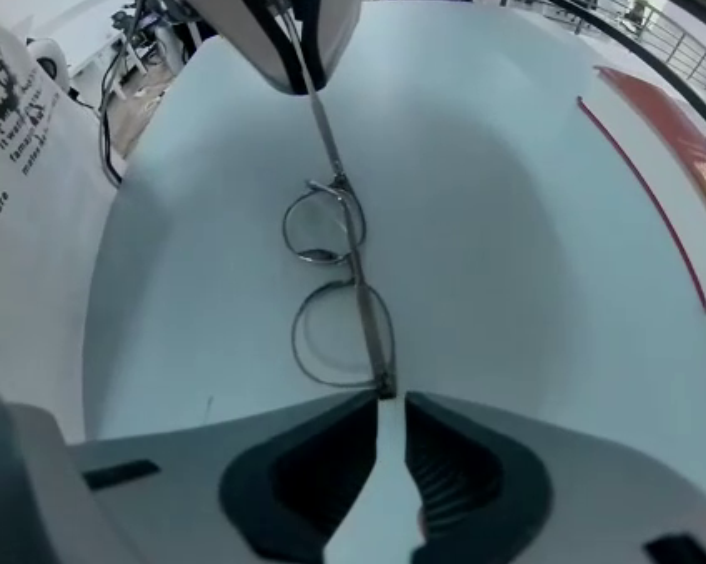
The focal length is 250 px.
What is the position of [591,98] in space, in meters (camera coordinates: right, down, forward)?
(0.263, -0.212, 0.166)

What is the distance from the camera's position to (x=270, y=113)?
22.2 centimetres

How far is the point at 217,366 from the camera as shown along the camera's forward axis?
14.5 cm

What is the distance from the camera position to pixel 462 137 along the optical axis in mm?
181

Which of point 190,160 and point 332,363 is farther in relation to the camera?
point 190,160

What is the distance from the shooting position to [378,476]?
0.375 feet

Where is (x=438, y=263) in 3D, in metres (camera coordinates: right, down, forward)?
(0.052, -0.011, 0.146)

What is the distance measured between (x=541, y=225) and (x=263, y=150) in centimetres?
23.1

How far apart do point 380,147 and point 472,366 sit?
173 mm

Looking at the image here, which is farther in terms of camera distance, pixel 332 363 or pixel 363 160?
pixel 363 160

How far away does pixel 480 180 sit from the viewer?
0.163 metres

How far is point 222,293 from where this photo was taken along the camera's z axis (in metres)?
0.161

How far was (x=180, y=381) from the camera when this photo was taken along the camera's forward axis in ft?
0.475

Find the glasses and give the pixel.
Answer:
(333,298)

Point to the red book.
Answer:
(676, 175)

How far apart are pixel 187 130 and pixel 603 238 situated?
416 mm

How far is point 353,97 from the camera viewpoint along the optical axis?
0.216 m

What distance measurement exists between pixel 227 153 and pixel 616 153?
0.389 m

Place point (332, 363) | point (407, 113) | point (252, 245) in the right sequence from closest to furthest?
point (332, 363) < point (252, 245) < point (407, 113)
